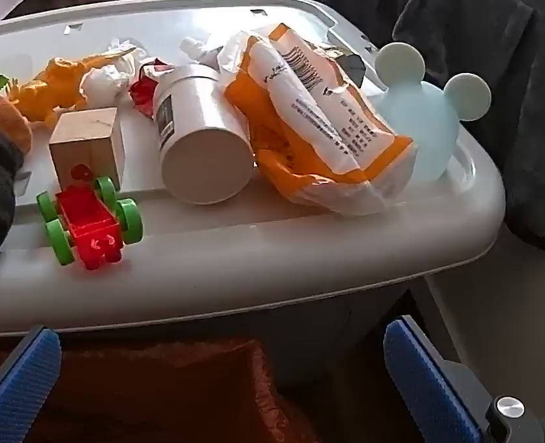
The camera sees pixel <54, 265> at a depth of 166 mm.
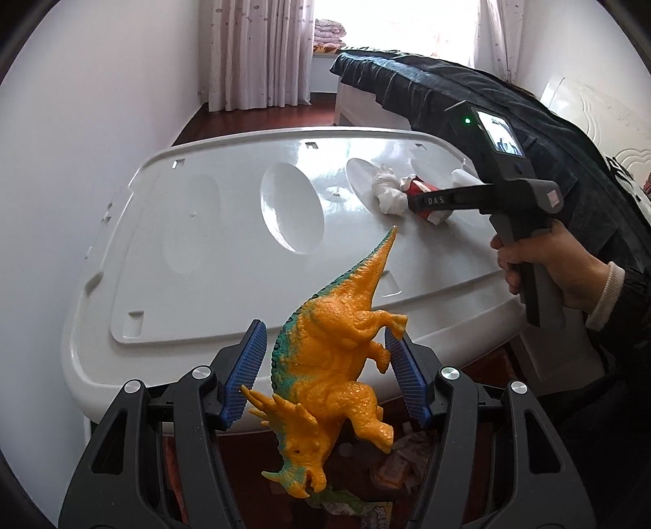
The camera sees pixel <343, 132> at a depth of 433 mm.
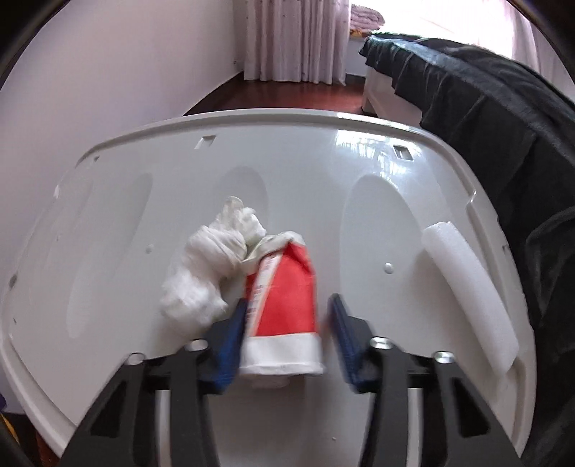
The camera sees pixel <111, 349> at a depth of 102 mm.
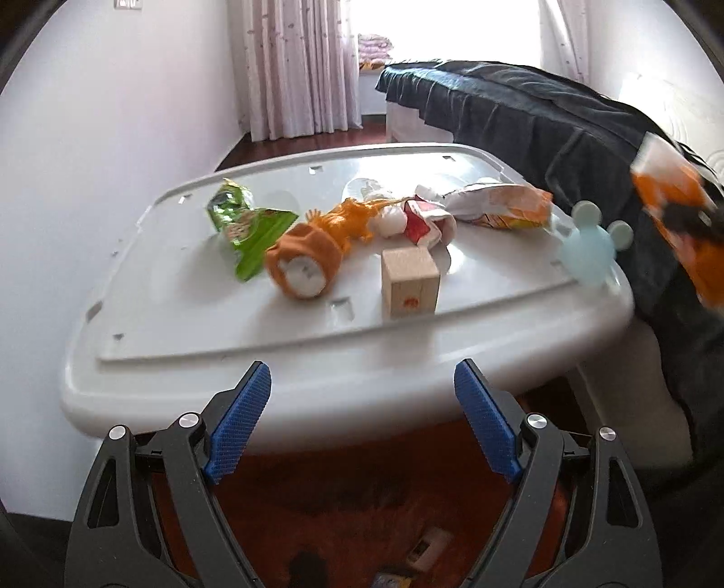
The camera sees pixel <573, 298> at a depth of 207 mm.
